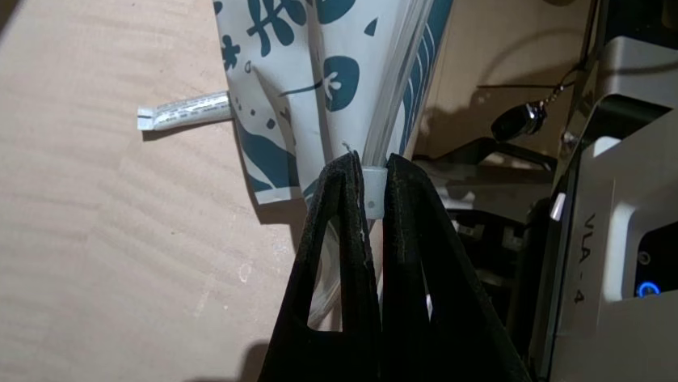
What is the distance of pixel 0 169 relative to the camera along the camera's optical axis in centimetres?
22.5

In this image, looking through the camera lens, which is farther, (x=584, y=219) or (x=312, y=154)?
(x=584, y=219)

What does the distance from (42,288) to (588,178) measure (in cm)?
34.0

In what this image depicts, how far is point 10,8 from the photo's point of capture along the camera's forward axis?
0.248 meters

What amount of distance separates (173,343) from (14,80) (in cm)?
14.2

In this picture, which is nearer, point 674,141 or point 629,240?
point 674,141

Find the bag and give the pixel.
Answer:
(292, 12)

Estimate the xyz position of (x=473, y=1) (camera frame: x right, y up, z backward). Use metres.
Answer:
(0.297, 0.421, -1.176)

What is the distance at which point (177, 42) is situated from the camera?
257 mm

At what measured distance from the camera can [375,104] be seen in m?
0.132

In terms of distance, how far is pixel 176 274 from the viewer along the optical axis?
0.226 meters

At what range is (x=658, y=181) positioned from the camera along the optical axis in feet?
0.963

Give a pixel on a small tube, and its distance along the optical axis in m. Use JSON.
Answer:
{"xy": [183, 112], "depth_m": 0.237}

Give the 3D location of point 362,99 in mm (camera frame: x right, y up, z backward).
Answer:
(6, 23, -133)

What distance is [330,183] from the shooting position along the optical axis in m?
0.119

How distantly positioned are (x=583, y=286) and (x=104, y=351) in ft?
0.921

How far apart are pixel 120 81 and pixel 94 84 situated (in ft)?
0.039

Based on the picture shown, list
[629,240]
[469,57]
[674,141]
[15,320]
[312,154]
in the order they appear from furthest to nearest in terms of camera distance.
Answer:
[469,57] > [629,240] > [674,141] > [15,320] > [312,154]

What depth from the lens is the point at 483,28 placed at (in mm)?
1162
